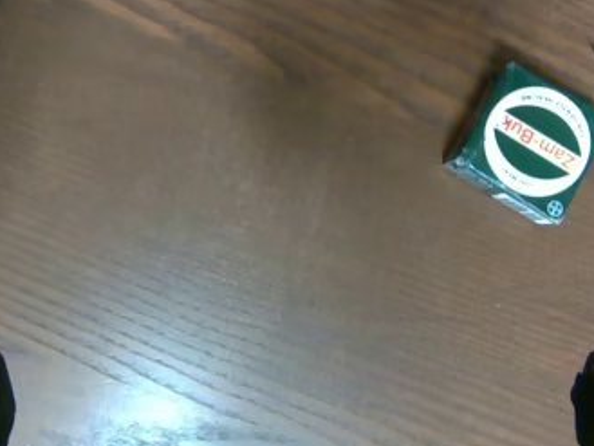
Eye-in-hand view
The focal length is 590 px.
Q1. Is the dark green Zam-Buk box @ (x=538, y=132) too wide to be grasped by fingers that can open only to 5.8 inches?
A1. no

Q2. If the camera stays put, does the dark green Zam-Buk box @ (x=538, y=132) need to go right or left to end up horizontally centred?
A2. left

